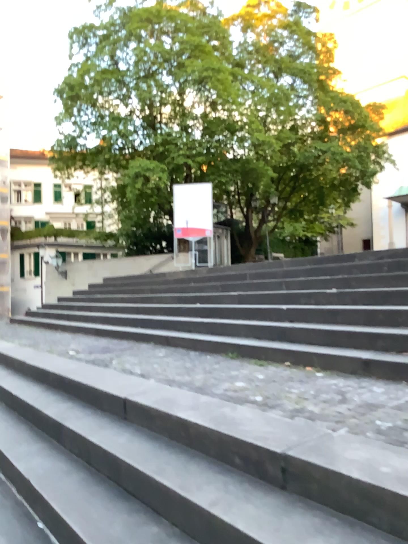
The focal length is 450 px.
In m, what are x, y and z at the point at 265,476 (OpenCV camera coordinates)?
(0.25, 0.86, 1.83)

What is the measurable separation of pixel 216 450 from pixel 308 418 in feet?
1.53

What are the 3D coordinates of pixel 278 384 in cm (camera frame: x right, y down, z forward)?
(49, 78, 294)

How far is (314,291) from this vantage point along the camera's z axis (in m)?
4.72

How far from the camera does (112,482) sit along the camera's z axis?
2314 millimetres

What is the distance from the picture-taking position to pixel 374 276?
4371 mm

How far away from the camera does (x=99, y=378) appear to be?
10.7 ft

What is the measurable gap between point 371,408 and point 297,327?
1875mm

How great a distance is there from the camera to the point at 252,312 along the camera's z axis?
4.95 m

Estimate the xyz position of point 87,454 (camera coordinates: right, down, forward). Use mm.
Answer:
(-644, 1048, 2492)

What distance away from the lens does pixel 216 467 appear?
2025 mm

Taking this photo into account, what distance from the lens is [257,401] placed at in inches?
93.9

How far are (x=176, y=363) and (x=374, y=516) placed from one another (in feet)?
7.52

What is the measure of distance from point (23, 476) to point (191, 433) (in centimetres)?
98

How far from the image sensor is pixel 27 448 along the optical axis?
2619 mm

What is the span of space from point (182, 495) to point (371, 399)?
4.18 feet

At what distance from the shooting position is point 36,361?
4.12 metres
